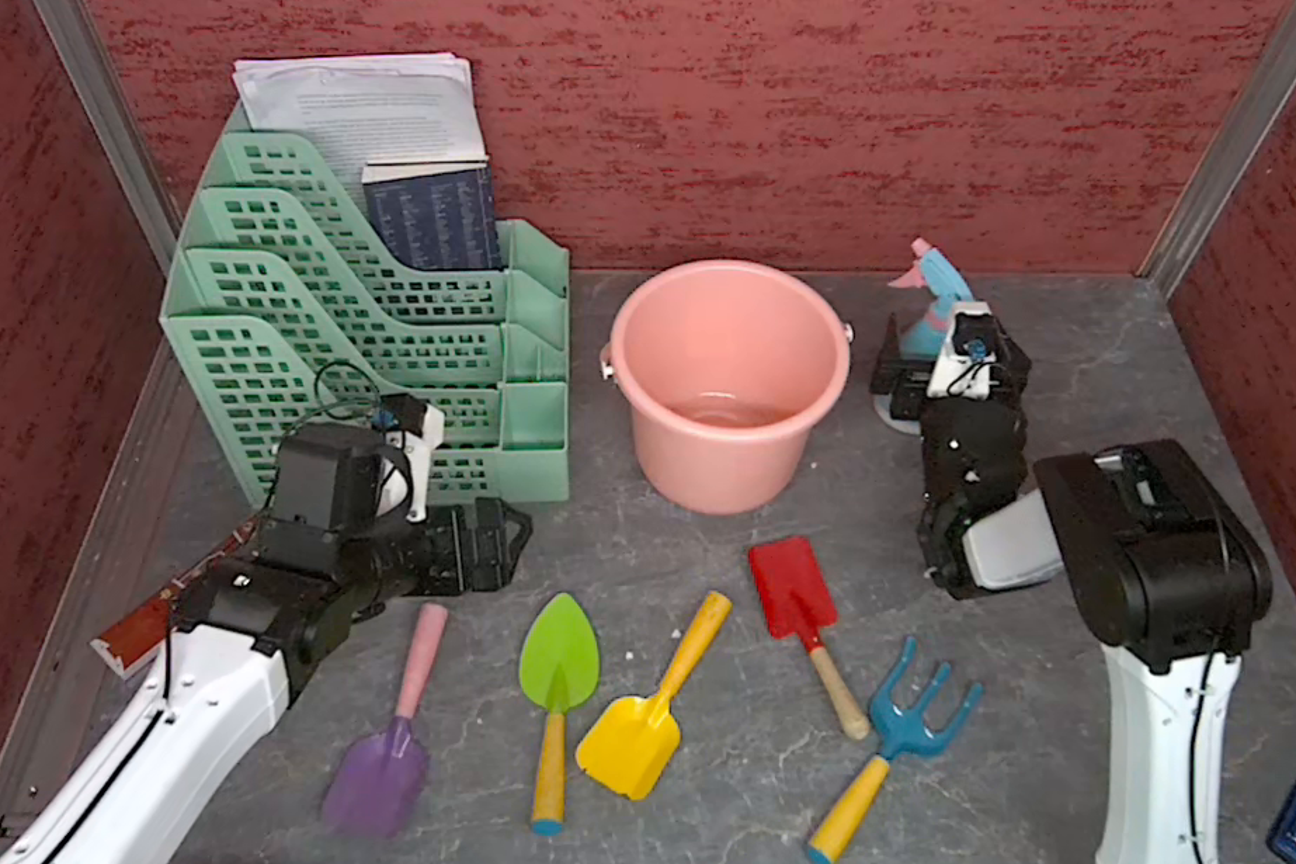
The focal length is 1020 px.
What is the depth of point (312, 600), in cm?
57.8
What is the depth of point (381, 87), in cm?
100.0
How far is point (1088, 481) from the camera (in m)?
0.641
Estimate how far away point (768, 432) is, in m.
0.872
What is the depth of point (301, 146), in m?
0.980
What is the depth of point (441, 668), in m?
0.913
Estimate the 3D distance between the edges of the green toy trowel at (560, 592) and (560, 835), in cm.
21.1
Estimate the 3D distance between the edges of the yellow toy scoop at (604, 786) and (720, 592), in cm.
19.5
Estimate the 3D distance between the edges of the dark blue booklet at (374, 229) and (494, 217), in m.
0.129
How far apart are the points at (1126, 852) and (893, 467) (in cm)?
46.4
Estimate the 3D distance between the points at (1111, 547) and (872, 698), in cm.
36.2
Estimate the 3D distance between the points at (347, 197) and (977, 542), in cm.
68.2
